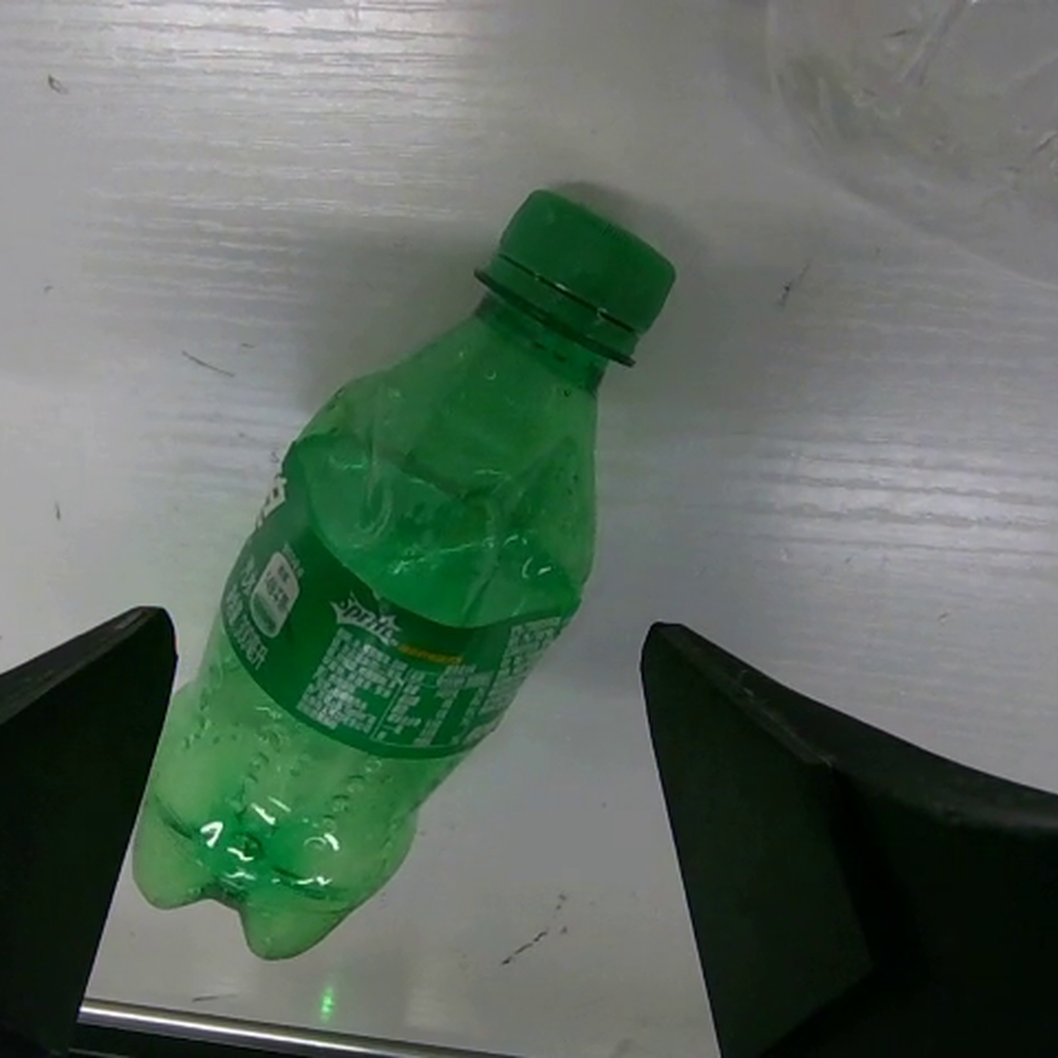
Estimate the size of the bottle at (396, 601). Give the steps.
Actual size ≈ 14.9 cm
Opposite edges: (242, 917), (588, 211)
Size in the image = sqrt((588 - 242)^2 + (917 - 211)^2) = 786 px
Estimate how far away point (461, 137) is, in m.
0.15
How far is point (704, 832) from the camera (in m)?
0.12
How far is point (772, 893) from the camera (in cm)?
9.2
